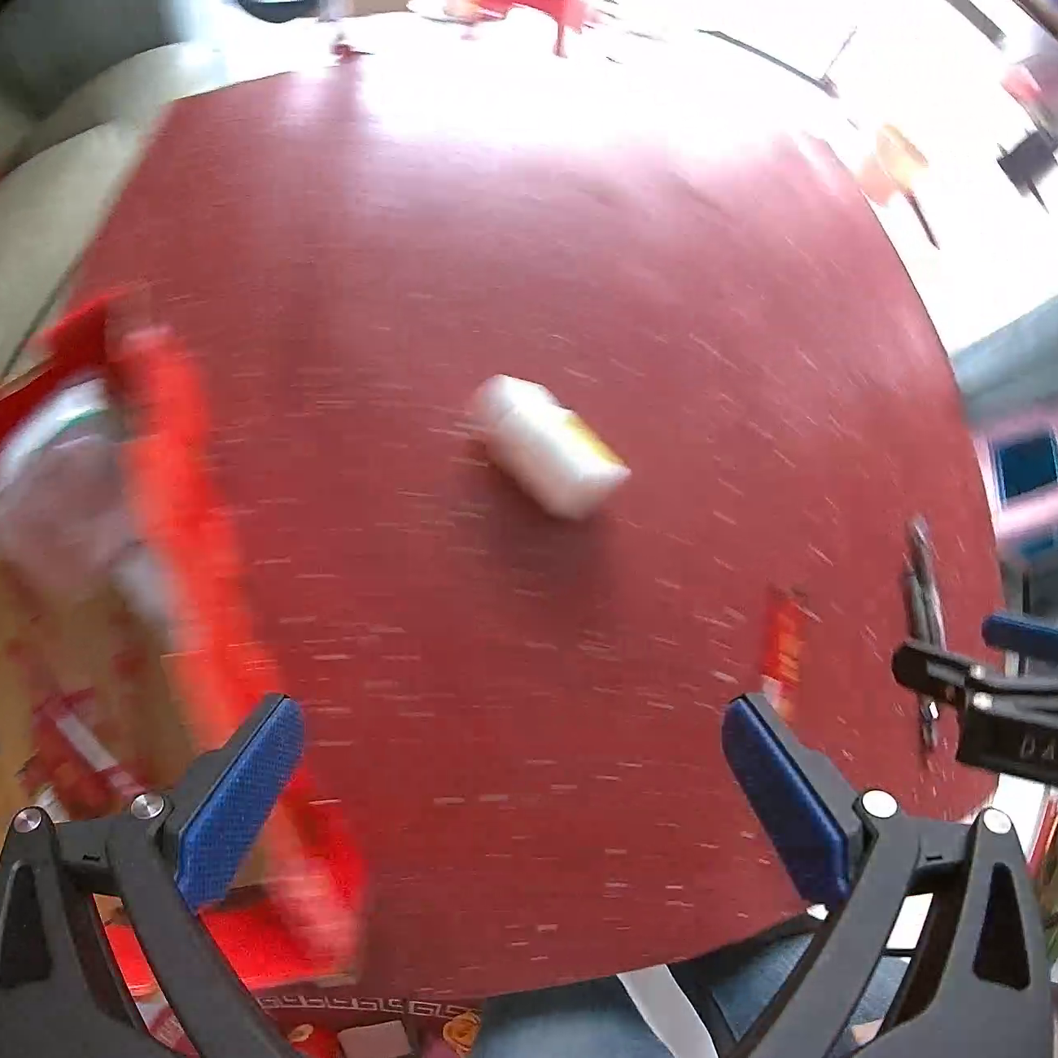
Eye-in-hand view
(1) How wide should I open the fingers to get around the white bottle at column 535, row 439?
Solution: 4.0 centimeters
